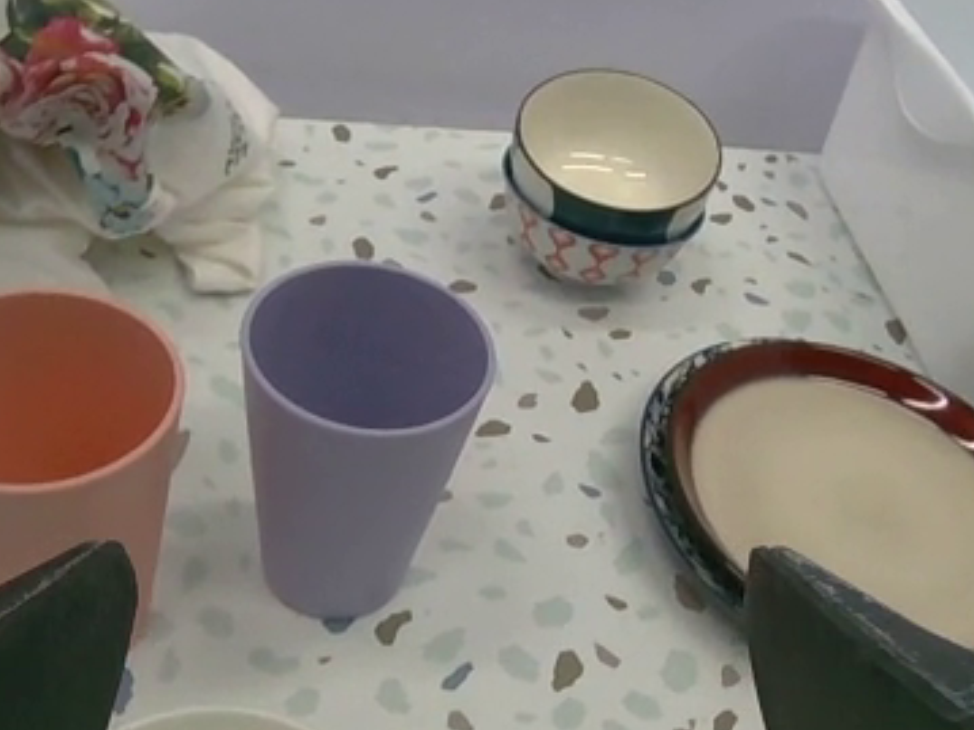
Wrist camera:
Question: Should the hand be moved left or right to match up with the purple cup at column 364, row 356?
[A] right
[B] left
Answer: [B]

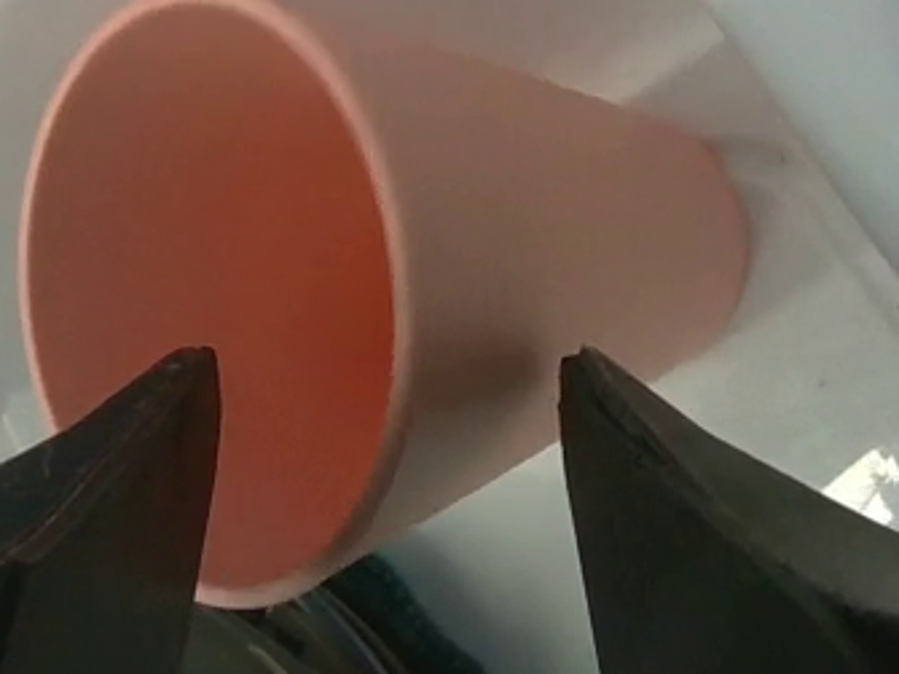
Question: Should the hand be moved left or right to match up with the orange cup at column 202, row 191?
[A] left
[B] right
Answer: [A]

